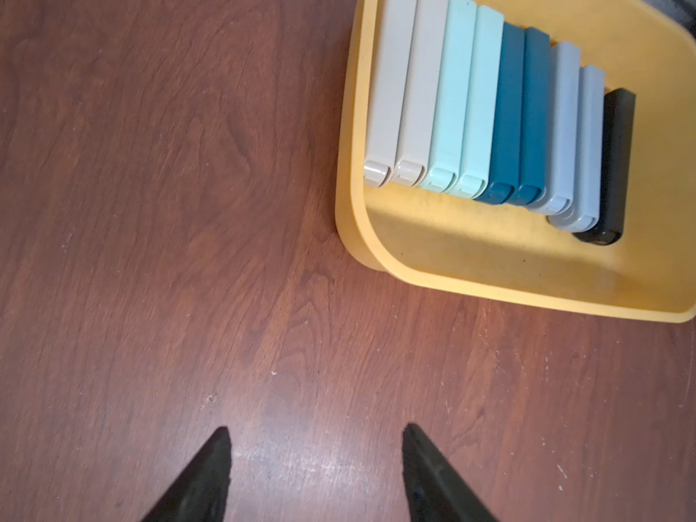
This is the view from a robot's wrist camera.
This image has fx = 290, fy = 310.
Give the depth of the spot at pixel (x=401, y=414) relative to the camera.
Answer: Estimated at 24.8 centimetres.
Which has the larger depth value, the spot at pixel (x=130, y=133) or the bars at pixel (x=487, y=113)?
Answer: The bars at pixel (x=487, y=113) lies farther out.
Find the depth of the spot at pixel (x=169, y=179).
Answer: That's 18.9 centimetres.
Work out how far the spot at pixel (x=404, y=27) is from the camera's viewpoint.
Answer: Looks like 22.3 centimetres.
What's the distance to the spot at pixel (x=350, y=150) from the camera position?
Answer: 16.1 centimetres, roughly.
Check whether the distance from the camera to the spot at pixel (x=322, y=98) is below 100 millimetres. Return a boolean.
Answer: False
